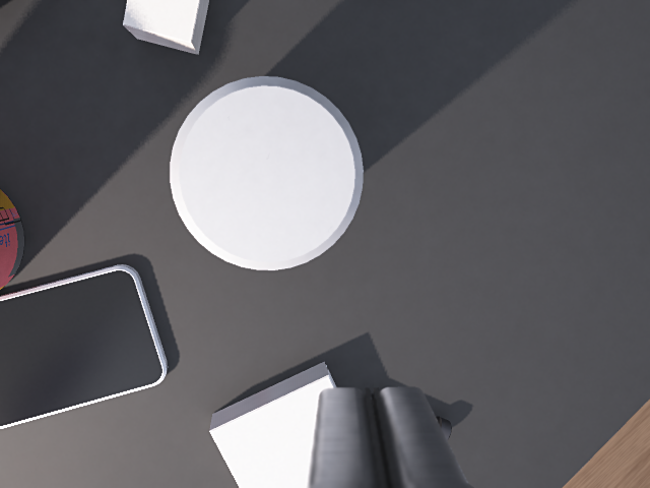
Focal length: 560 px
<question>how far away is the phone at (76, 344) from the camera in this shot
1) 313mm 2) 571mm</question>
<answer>1)</answer>
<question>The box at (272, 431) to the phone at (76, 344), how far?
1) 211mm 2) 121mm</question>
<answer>2)</answer>
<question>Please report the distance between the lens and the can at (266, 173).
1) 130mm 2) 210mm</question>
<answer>2)</answer>
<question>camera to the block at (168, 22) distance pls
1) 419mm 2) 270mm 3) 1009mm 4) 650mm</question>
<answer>2)</answer>
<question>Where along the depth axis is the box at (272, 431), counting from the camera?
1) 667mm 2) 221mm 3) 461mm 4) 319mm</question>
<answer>4)</answer>
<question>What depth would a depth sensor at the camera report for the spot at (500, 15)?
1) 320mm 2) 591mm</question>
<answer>1)</answer>
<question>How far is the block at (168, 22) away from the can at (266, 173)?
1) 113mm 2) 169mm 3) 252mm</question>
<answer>1)</answer>
